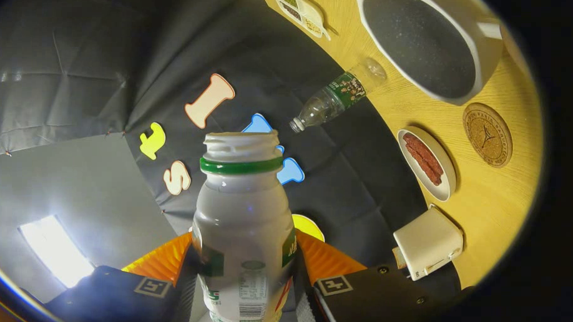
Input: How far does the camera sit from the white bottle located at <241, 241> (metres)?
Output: approximately 0.089 m
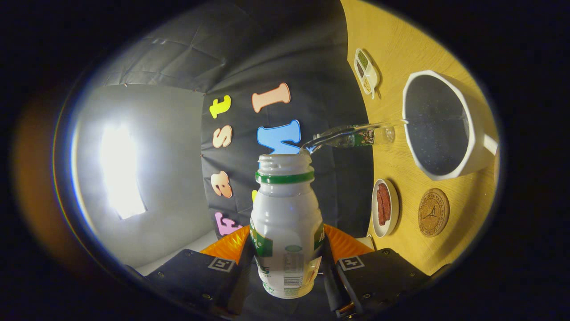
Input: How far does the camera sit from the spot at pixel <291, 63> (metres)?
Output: approximately 0.670 m
